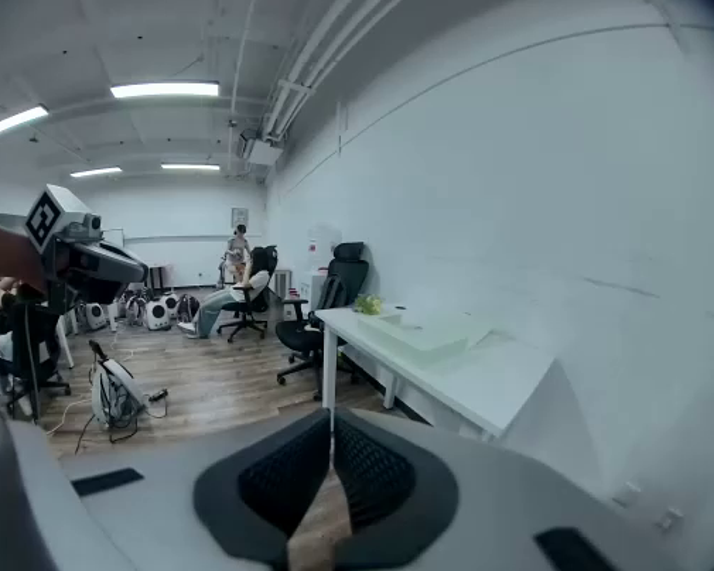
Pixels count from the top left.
How far is the surface at (x=340, y=174) from me, looking through this camera?
[A] 1.14 metres
[B] 7.07 metres
[C] 2.10 metres
[D] 3.85 metres
[C] 2.10 metres
What's the z-distance of the surface at (x=359, y=387) from the camera?
[A] 1.62 metres
[B] 3.25 metres
[C] 2.30 metres
[A] 1.62 metres
Report the depth value at the surface at (x=192, y=314).
[A] 0.52 metres
[B] 1.14 metres
[C] 2.50 metres
[C] 2.50 metres
Say how far the surface at (x=209, y=147) is from the surface at (x=205, y=157).
[A] 0.18 metres
[B] 0.12 metres
[C] 0.28 metres
[D] 0.08 metres
[C] 0.28 metres
How far away does the surface at (x=209, y=147) sit from the point where this was shot?
[A] 6.51 metres
[B] 3.77 metres
[B] 3.77 metres
Seen from the camera, which is farther off, the surface at (x=332, y=274) or the surface at (x=205, y=157)?
[A] the surface at (x=332, y=274)
[B] the surface at (x=205, y=157)
[B] the surface at (x=205, y=157)
